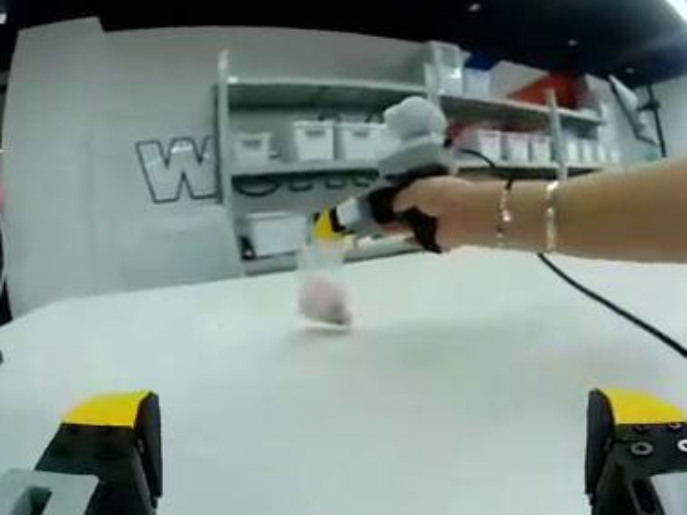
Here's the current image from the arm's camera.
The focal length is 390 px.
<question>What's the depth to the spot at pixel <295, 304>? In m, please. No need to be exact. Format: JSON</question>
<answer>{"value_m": 0.68}</answer>
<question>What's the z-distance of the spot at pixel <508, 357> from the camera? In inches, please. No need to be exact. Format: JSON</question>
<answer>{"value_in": 12}</answer>
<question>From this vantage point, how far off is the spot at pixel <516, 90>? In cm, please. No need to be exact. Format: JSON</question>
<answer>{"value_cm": 399}</answer>
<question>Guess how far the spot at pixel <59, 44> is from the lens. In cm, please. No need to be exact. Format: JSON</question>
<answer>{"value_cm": 196}</answer>
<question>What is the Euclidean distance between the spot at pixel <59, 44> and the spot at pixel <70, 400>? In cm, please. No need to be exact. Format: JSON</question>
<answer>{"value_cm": 301}</answer>
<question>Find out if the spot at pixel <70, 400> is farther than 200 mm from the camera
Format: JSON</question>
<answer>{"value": true}</answer>
